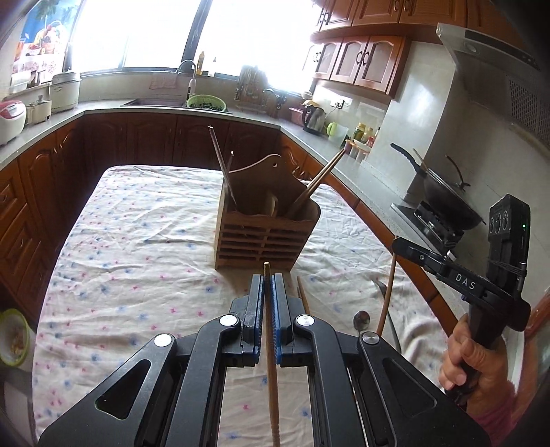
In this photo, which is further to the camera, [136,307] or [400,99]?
[400,99]

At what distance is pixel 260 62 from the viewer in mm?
1624

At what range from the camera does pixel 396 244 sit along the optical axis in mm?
196

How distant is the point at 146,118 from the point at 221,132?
52.2 cm

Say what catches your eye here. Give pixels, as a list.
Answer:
- chopstick (272,361)

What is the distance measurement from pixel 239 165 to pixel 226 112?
40.3cm

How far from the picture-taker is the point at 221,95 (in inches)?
61.79

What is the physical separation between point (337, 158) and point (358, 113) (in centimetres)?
142.8

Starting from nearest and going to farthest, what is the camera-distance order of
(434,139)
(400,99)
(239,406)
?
(239,406)
(434,139)
(400,99)

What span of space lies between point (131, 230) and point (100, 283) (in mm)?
129

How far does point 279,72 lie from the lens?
1.730 metres

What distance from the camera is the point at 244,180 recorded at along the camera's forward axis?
319mm

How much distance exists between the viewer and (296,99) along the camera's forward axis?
69.85 inches

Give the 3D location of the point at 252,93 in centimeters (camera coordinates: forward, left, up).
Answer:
(151.6, 9.8, 109.6)

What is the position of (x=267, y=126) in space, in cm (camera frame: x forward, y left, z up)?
(136.7, -2.0, 69.0)

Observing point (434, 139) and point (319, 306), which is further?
point (434, 139)

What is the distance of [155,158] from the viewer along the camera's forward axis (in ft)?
4.207

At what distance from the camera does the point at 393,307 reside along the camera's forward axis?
1.213 ft
